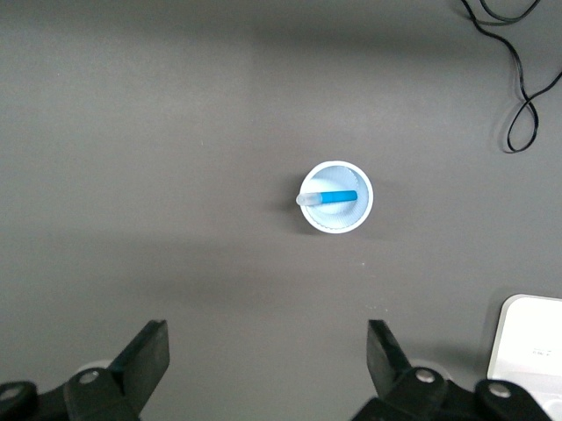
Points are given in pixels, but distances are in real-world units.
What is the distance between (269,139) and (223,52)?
0.141 metres

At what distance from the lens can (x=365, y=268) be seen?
0.532 m

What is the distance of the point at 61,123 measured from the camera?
0.520m

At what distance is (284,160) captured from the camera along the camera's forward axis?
1.677 feet

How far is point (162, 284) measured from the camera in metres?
0.553

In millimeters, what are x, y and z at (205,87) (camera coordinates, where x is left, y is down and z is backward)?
(114, -184, -500)

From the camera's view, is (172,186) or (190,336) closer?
(172,186)

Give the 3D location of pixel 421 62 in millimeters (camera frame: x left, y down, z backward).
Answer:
(-196, -212, -479)

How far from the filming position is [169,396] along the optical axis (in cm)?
58.7

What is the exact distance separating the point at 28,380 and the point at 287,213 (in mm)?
548

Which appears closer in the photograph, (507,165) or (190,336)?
(507,165)

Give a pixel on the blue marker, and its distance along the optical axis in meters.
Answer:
[329, 197], 0.462 meters

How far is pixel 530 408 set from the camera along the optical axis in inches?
3.52

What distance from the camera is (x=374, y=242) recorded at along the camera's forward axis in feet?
1.721

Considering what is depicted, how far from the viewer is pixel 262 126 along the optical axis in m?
0.505

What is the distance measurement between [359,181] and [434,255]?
17.9 centimetres

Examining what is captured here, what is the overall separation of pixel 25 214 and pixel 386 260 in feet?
1.914

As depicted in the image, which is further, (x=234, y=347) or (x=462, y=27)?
(x=234, y=347)
